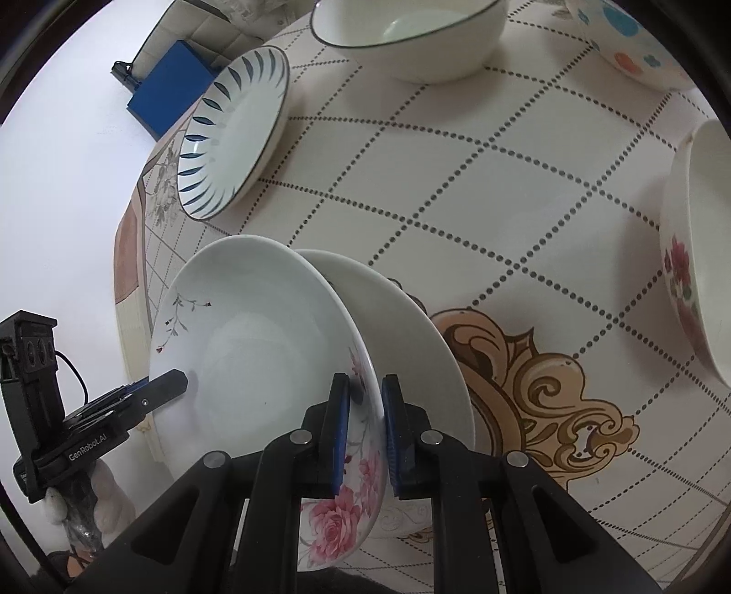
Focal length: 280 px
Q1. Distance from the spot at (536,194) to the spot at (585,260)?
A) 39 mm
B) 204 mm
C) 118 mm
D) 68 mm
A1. A

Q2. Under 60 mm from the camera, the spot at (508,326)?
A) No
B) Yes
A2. A

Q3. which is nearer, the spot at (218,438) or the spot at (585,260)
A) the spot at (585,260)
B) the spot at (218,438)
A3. A

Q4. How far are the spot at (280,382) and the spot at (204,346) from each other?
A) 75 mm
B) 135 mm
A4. A

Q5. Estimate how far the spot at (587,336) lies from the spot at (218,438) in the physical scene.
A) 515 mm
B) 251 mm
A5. B

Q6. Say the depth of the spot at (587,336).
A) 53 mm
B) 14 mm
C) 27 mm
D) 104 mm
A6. D

